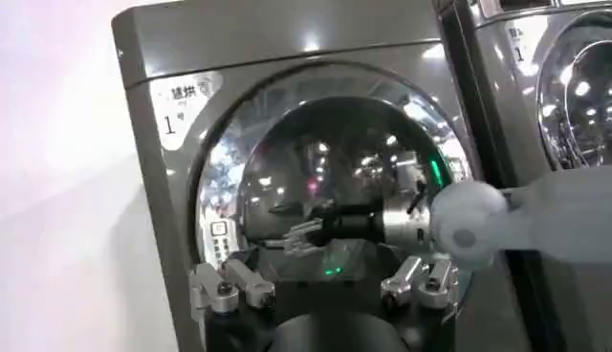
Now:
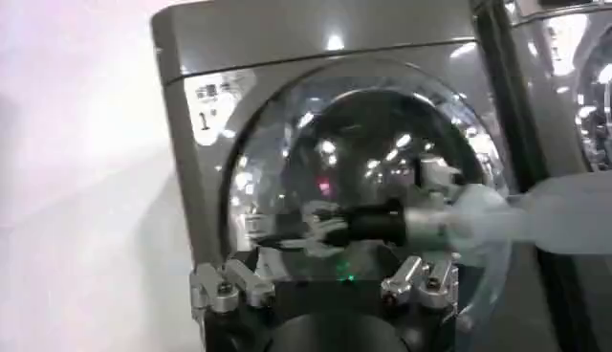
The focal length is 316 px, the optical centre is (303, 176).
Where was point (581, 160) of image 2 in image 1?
[545, 158]
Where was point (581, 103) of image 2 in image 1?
[544, 103]
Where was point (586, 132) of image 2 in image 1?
[547, 129]
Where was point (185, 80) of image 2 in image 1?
[150, 83]
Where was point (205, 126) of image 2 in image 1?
[170, 130]
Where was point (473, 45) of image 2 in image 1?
[439, 46]
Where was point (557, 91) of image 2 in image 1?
[521, 91]
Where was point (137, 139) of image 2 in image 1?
[108, 143]
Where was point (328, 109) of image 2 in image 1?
[297, 111]
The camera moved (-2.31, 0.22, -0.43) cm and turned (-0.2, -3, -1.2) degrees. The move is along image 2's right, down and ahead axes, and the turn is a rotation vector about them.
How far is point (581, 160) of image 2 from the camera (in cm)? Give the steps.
Same point in image 1: (545, 158)
Lens distortion: small
Corrected for the turn = (545, 158) rotated by (0.2, 3, 1.2) degrees = (573, 162)
Shift in x = 573 - 581 = -8 px, too small to triangulate
Depth by eye ≈ 69.5 cm
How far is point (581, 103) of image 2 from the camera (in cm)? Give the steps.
Same point in image 1: (544, 103)
Lens distortion: small
Corrected for the turn = (544, 103) rotated by (0.2, 3, 1.2) degrees = (573, 104)
Shift in x = 573 - 581 = -8 px, too small to triangulate
Depth by eye ≈ 70.3 cm
